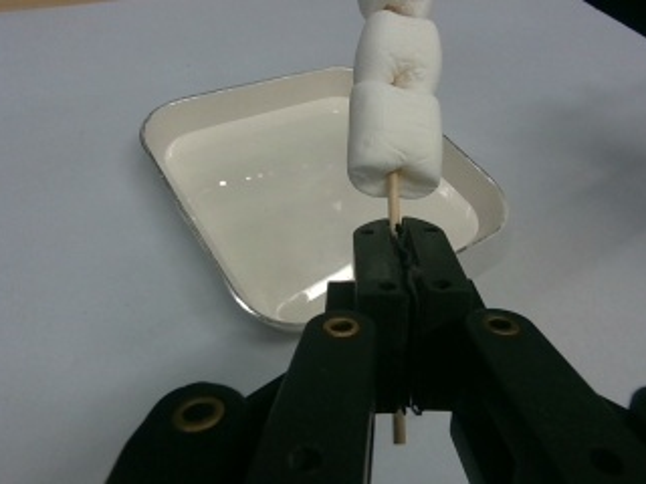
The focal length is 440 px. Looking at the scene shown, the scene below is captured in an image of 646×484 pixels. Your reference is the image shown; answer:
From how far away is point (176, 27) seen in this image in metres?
0.32

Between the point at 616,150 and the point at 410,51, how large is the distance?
0.921 feet

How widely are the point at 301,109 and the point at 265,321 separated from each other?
15.5cm

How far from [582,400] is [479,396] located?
0.049 feet

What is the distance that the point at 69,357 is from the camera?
16.9 cm

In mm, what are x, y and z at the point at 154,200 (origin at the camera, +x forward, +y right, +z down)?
(220, -82, -20)

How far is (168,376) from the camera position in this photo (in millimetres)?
169

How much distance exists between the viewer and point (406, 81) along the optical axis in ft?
0.32

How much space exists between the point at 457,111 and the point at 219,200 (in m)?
0.18

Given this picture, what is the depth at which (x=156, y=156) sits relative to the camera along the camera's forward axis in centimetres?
22.7

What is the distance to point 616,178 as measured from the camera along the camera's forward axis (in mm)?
281

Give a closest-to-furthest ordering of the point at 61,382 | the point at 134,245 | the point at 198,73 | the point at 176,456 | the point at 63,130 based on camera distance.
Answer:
the point at 176,456 < the point at 61,382 < the point at 134,245 < the point at 63,130 < the point at 198,73

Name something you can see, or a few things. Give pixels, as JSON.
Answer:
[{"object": "thin wooden skewer", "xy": [390, 198]}]

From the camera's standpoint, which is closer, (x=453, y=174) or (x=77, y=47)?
(x=453, y=174)

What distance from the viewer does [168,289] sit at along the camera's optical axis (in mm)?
191

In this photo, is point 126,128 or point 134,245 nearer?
point 134,245

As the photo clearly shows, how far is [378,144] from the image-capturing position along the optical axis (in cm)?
9.0

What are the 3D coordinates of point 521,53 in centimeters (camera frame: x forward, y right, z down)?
(37.2, 17.5, -16.6)
